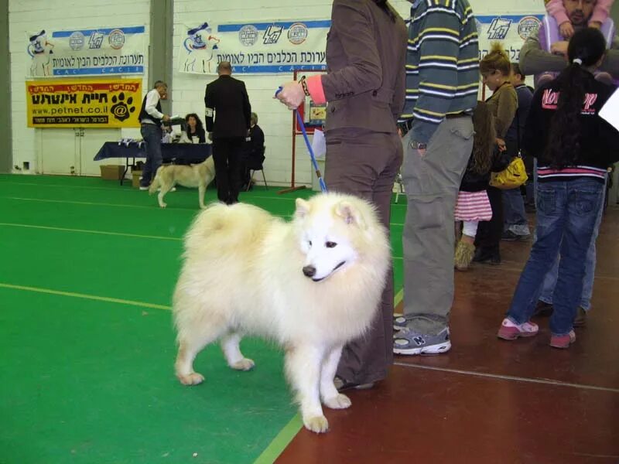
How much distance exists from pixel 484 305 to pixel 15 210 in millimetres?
6439

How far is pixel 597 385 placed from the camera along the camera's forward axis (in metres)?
2.66

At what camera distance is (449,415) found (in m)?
2.34

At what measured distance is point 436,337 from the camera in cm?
304

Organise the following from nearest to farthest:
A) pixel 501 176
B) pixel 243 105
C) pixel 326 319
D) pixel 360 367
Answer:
pixel 326 319 → pixel 360 367 → pixel 501 176 → pixel 243 105

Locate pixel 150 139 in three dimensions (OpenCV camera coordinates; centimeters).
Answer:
(-290, -168, 1016)

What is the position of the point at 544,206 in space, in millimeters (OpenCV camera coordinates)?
(1286, -138, 3053)

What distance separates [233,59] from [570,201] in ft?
33.5

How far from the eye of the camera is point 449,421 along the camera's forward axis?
2.29m

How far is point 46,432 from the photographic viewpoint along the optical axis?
207 cm

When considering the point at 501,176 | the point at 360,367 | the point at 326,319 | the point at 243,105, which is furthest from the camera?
the point at 243,105

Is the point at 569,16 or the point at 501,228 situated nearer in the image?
the point at 569,16

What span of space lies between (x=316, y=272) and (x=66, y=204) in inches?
293

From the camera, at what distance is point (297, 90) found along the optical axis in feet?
7.15

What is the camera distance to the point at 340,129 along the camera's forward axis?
2361 mm

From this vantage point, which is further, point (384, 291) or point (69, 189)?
point (69, 189)

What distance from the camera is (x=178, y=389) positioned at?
249 centimetres

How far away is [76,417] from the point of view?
219cm

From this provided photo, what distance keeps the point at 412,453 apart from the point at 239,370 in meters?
1.02

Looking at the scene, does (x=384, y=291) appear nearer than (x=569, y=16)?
Yes

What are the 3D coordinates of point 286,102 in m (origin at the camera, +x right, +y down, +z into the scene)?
(-0.09, -0.50, 2.17)

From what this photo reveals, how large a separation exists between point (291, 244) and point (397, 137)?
0.72m

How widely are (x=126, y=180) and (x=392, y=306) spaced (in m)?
11.0
